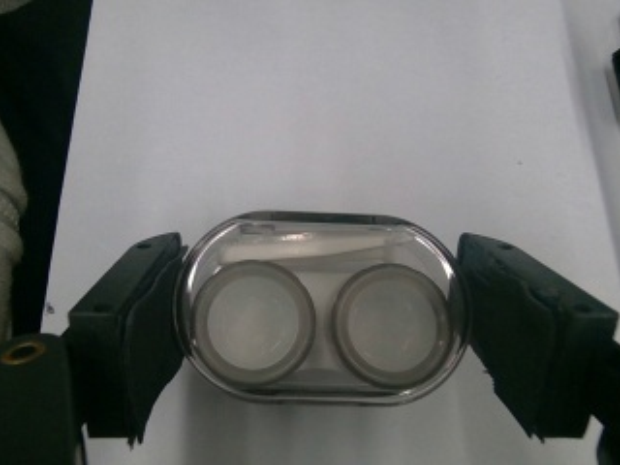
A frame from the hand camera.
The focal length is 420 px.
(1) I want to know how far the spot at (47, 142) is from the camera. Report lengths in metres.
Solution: Maybe 0.207 metres.
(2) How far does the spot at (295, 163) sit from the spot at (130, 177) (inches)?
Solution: They're about 2.1 inches apart.
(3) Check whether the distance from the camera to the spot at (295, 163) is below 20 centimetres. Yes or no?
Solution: yes
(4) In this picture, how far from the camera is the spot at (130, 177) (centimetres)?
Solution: About 13.1 centimetres.
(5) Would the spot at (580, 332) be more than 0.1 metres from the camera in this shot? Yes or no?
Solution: no
